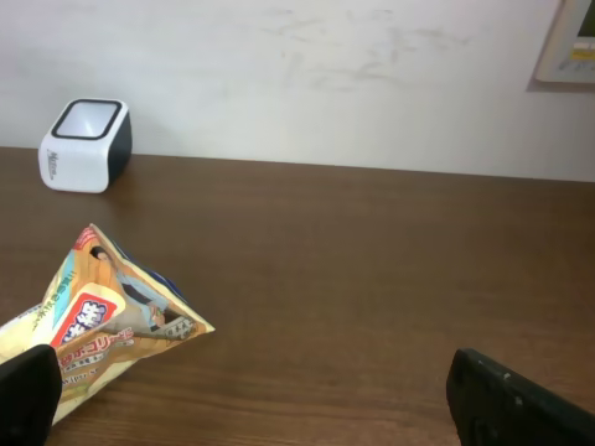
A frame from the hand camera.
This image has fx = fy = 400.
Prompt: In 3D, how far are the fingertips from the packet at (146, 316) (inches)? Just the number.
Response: 6.4

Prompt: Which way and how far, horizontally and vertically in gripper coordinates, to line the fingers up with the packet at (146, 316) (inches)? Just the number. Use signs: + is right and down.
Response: (-2.5, 3.2)

